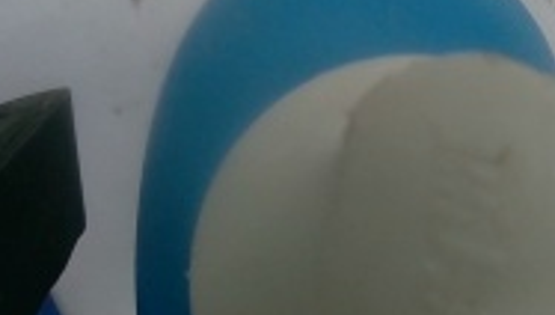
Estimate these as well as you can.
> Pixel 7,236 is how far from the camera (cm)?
7.8 cm
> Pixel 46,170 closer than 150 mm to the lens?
yes
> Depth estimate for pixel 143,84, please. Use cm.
23.4 cm
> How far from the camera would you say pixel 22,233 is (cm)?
8.2 cm
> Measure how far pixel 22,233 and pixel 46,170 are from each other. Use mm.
10 mm
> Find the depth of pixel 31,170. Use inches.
3.3 in
